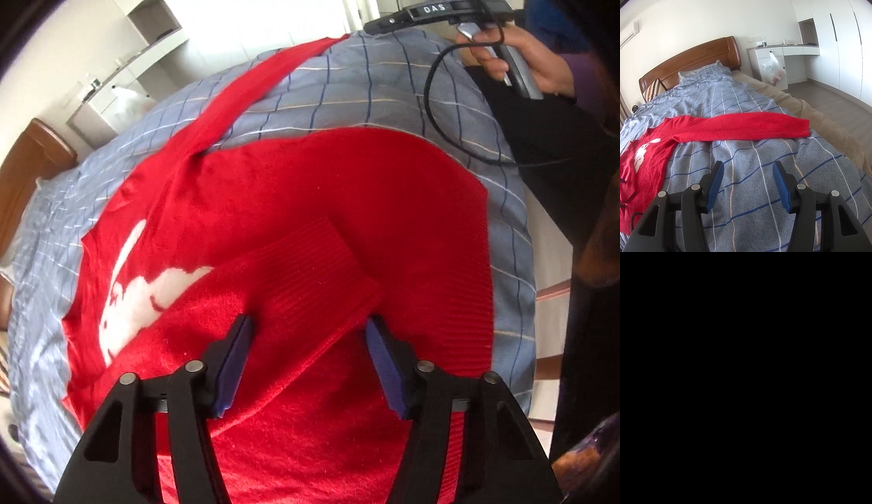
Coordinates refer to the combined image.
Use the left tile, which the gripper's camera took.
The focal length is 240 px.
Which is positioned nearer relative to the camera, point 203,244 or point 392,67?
point 203,244

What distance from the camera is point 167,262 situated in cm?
17.4

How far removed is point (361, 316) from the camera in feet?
0.36

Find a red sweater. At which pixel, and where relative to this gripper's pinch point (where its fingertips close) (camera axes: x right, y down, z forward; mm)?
(310, 201), offset (3, -70, 19)

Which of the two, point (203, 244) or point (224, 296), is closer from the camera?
point (224, 296)

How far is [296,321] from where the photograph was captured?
0.377 ft

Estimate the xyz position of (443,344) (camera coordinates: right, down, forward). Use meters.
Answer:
(0.071, 0.045, 0.104)

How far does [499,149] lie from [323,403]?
0.922 ft

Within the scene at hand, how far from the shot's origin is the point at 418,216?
13.1 cm

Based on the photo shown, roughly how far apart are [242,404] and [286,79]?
34.2 cm

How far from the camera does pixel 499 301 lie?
0.416 ft

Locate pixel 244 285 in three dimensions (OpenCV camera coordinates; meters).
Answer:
(-0.034, 0.016, 0.125)

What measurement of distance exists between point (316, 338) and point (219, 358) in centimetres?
4.6

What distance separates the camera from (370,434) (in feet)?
0.29

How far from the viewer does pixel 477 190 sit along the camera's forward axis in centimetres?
14.3

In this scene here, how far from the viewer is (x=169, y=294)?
15.7 centimetres

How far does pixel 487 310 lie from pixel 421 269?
2.17 inches

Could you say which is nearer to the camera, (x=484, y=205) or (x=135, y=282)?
(x=484, y=205)
